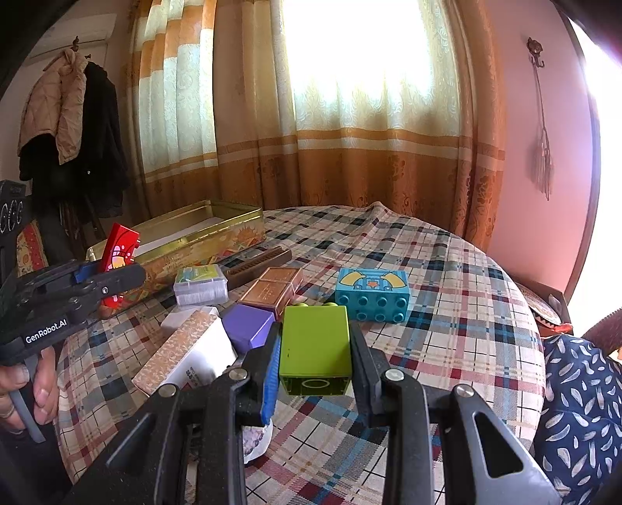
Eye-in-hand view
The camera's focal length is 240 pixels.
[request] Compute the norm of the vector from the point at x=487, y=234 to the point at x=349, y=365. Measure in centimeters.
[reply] 69.6
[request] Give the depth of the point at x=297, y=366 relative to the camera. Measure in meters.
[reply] 0.093
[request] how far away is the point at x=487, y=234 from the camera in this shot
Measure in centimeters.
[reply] 56.2
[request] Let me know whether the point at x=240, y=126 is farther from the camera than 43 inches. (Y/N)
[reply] N
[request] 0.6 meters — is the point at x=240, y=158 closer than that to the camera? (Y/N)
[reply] N
